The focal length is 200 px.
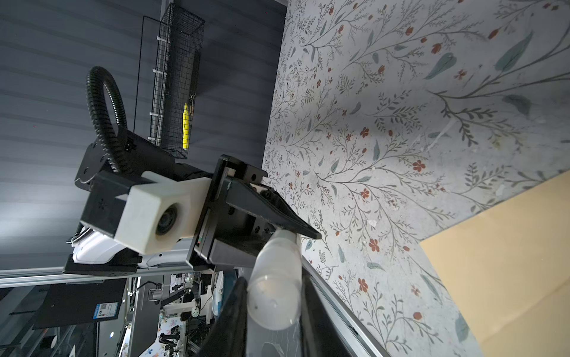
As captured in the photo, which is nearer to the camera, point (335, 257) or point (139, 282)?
point (335, 257)

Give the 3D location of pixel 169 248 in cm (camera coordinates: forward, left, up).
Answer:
(12.3, 6.5, -4.3)

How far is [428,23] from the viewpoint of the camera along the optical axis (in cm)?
25.9

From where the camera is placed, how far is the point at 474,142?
20.5 cm

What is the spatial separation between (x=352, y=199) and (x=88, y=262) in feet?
1.622

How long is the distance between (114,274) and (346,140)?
0.542 metres

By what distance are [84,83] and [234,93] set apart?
17.36 inches

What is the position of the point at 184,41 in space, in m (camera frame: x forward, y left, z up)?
(0.644, 0.290, 0.399)

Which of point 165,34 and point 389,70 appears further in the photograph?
point 165,34

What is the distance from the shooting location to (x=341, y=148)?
38.3 cm

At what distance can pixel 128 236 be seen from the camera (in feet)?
0.339

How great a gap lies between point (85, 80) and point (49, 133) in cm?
17.6

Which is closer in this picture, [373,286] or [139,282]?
[373,286]

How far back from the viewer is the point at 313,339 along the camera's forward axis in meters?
0.062

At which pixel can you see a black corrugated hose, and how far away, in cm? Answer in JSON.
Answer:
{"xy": [93, 105], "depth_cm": 13.4}

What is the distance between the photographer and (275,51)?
2.541 feet

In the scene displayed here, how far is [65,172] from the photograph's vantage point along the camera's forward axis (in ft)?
1.991

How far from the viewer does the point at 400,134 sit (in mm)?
279
